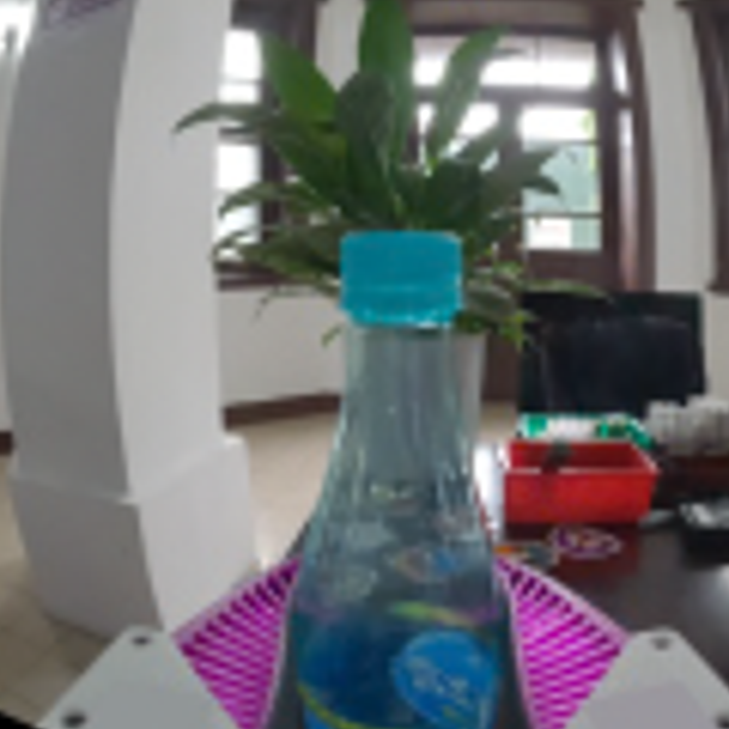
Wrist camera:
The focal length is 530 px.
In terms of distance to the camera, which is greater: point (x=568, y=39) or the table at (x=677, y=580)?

point (x=568, y=39)

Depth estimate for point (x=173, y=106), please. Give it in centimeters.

~115.3 cm

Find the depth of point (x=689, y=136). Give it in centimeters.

~280.1 cm

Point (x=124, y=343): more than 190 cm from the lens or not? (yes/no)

no

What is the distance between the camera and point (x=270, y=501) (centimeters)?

~228.7 cm

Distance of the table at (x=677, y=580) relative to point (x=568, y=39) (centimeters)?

~401.4 cm

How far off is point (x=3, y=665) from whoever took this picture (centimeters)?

~99.0 cm

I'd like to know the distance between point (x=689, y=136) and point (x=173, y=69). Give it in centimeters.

~322.3 cm

